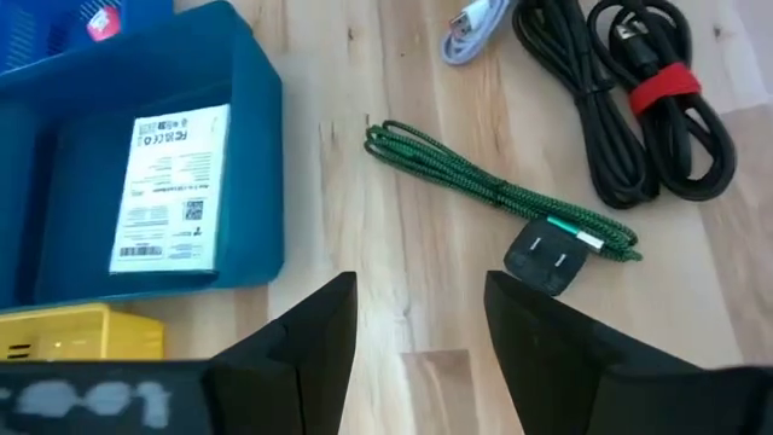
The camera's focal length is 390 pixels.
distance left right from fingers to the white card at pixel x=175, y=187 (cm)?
left: 15.6 cm

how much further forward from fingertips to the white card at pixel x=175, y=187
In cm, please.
around 16.1 cm

